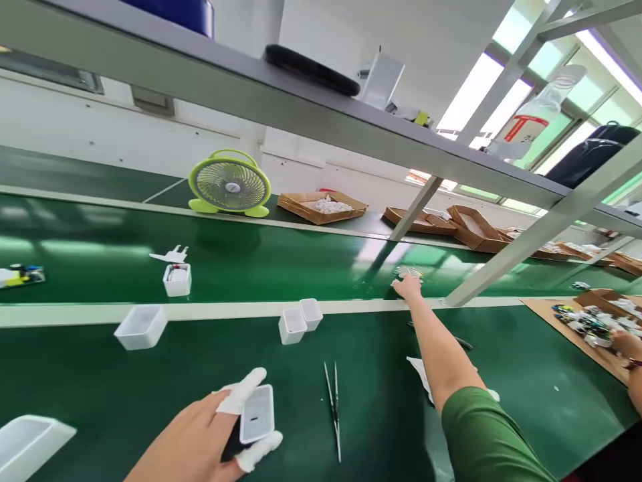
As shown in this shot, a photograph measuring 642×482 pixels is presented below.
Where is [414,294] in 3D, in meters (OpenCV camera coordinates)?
(0.228, 0.173, 0.470)

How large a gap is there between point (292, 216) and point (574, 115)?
3.262 m

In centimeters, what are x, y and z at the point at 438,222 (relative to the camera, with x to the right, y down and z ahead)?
(75.9, -16.1, 123.0)

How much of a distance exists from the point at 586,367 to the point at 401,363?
1.842 feet

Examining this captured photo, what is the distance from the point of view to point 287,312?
1.258ft

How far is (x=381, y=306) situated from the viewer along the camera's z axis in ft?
1.528

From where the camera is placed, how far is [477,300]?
0.629 metres

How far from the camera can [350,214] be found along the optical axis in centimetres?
97.8

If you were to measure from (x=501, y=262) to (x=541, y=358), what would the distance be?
0.344m

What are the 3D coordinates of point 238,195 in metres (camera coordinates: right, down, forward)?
(-0.258, -0.194, 0.746)

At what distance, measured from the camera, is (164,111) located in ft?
5.315

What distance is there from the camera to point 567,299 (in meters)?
0.726

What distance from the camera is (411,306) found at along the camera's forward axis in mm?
447

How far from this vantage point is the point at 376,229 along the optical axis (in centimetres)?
98.1

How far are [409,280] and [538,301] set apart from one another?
636mm

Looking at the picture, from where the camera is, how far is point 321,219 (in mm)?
831

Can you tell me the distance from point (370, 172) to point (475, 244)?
133.8 cm

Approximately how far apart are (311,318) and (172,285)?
0.263m
